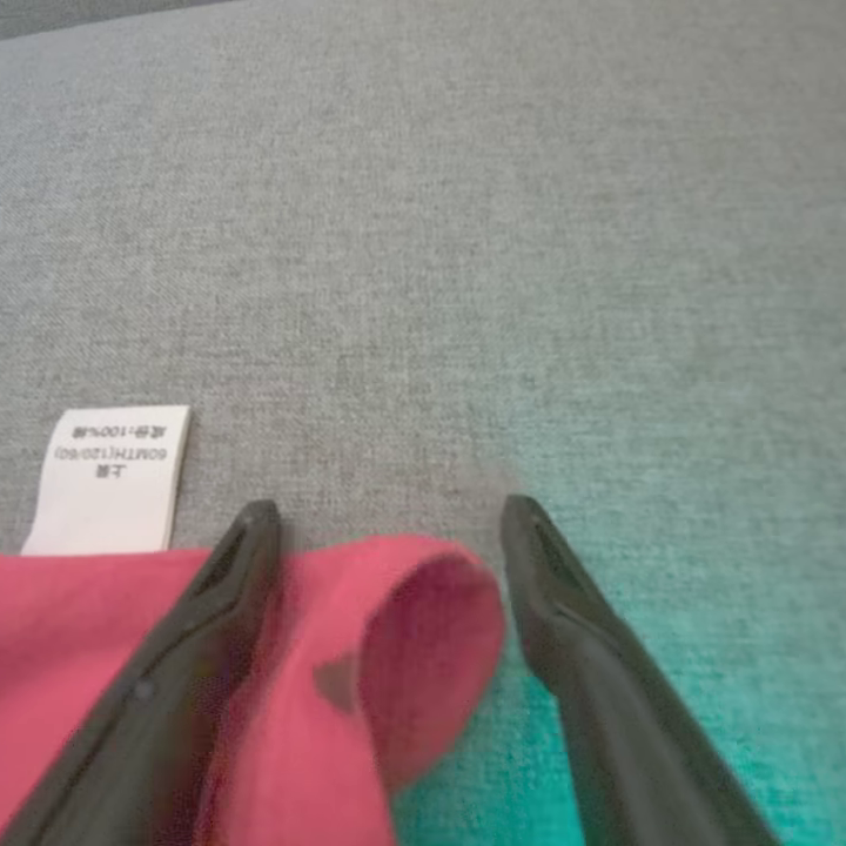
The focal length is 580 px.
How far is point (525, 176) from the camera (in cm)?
13.2
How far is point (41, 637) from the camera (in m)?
0.093
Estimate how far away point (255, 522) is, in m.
0.098
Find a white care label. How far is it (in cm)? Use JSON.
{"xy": [111, 474], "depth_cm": 10.9}
